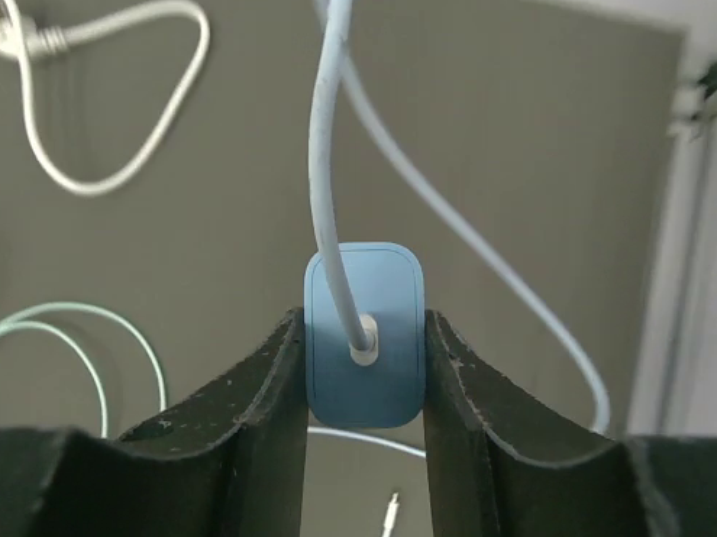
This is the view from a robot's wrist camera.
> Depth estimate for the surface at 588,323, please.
14.3 inches.
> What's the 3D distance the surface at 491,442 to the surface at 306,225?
12.6 inches.
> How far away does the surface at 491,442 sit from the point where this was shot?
2.9 inches.
